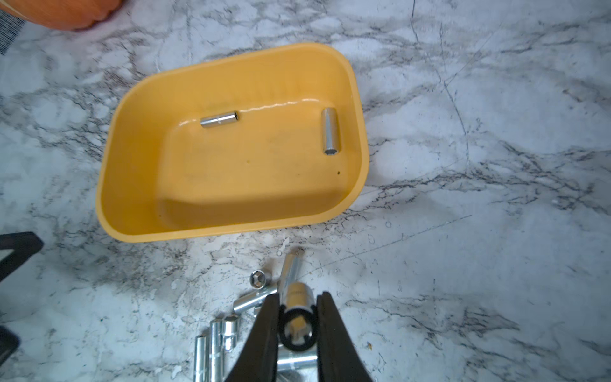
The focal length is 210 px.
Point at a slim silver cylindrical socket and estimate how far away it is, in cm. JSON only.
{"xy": [329, 123], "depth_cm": 23.4}
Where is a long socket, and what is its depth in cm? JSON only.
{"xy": [253, 299], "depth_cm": 20.3}
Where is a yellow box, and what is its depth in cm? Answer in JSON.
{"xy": [192, 180], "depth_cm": 25.8}
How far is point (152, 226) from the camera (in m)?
0.23
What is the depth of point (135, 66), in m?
0.34
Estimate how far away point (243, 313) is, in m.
0.21
